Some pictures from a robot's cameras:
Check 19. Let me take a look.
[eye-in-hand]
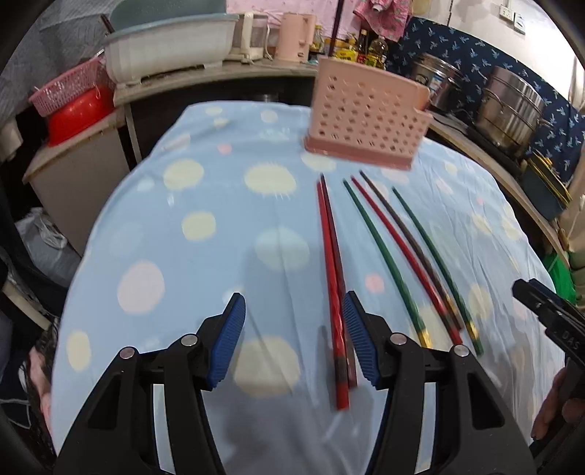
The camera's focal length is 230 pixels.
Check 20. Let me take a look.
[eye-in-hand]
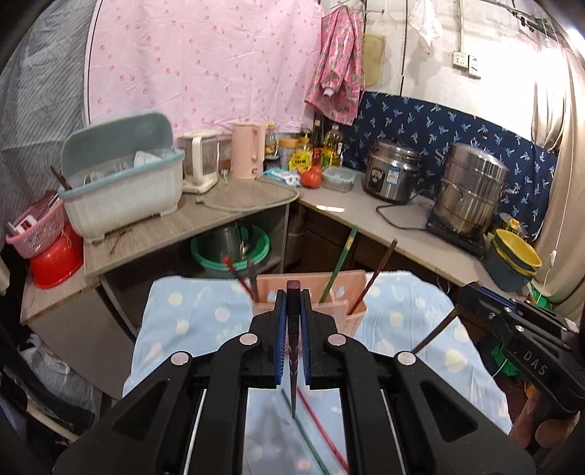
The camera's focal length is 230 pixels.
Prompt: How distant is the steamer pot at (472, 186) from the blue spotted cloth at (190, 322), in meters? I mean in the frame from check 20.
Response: 0.911 m

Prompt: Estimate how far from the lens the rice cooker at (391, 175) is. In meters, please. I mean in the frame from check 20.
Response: 0.887 m

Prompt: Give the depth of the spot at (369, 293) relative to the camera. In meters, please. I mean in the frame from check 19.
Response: 0.181 m

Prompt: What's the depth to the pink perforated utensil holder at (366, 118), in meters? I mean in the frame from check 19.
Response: 0.271 m

